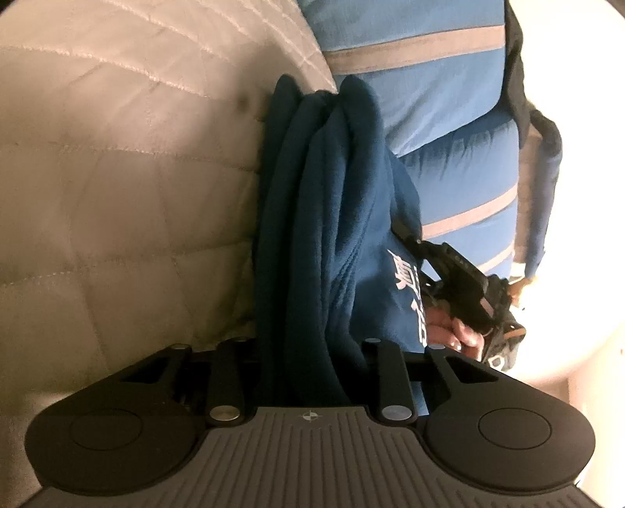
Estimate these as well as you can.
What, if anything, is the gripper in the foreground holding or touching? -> The gripper appears to be holding a piece of dark blue fabric between its jaws.
If I'm looking through this camera, how far away is the point at (129,244)? I need it in meters. -> ~0.084 metres.
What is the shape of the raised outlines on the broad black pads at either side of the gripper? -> Round, appearing as ovals.
From the camera, how far is the point at (436,64)? I need it in meters. -> ~0.298 metres.
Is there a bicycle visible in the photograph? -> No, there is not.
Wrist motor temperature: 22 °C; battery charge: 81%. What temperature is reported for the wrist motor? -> The reported wrist motor temperature is 22 °C.
